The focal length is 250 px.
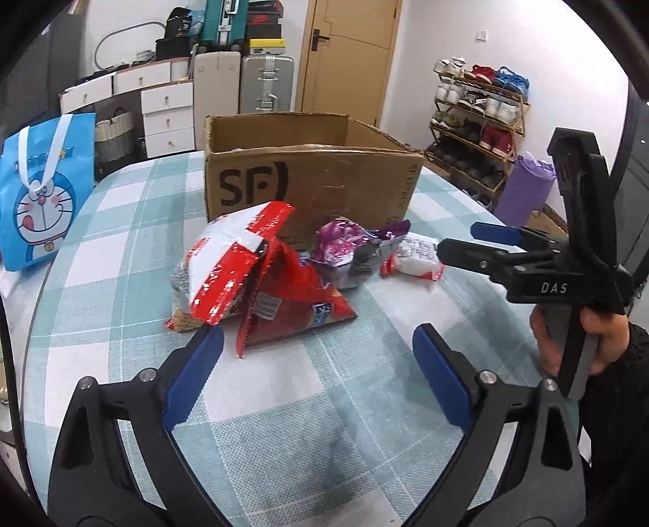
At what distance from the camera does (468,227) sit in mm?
339

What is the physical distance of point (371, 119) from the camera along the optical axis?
242.7cm

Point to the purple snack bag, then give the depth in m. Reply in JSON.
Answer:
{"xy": [349, 251], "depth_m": 0.166}

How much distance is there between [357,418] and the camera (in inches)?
5.12

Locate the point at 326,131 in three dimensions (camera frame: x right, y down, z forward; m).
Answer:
(0.013, -0.169, 0.314)

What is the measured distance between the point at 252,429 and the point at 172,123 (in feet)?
5.715

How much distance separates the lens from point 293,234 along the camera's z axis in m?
0.221

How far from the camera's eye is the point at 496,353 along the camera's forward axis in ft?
0.560

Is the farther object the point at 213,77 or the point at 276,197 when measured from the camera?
the point at 213,77

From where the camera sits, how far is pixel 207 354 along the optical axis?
8.9 centimetres

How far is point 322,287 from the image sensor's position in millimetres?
160

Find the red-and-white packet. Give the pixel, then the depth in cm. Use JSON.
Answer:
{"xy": [231, 264], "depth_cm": 11.0}

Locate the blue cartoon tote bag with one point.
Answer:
(37, 203)

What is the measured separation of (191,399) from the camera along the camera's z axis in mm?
71

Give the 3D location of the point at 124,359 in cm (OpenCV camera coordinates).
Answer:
(-13.9, 7.6, 12.8)

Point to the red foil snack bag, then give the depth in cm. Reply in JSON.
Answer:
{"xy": [292, 300], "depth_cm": 14.6}

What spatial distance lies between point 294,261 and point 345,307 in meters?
0.058

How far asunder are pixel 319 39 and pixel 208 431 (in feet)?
8.305

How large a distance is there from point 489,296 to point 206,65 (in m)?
1.726

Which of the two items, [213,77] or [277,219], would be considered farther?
[213,77]

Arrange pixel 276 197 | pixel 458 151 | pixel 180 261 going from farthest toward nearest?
pixel 458 151
pixel 180 261
pixel 276 197
